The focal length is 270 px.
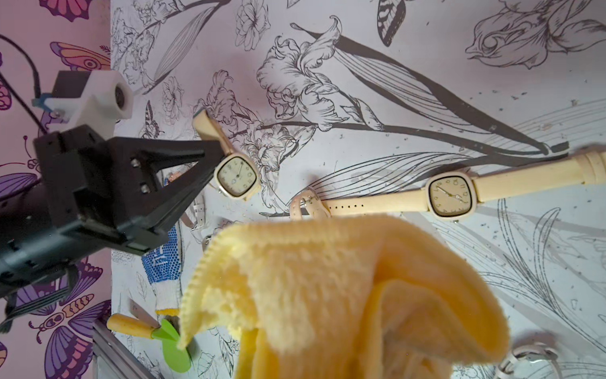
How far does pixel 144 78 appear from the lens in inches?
17.52

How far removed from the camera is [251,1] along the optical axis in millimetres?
303

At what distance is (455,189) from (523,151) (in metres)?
0.048

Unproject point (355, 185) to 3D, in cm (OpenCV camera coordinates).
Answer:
(4.9, -0.4, 24.9)

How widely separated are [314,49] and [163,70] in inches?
10.60

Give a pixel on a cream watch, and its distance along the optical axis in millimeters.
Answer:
[237, 175], 233 millimeters

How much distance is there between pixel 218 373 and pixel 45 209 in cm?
31.7

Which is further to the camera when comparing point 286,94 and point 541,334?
point 286,94

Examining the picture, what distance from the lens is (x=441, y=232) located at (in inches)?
8.33

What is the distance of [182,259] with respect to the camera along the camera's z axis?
1.386 ft

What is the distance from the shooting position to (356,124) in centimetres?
24.3

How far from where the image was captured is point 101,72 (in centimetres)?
23.3

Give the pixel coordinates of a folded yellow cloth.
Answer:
(333, 297)

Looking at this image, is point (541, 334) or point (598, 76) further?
point (541, 334)

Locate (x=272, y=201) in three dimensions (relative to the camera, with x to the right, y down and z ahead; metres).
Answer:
(-0.034, 0.012, 0.310)

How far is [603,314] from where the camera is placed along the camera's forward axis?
16.2 centimetres

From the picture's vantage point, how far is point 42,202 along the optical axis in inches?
7.15

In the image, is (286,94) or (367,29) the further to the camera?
(286,94)

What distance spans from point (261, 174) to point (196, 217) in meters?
0.139
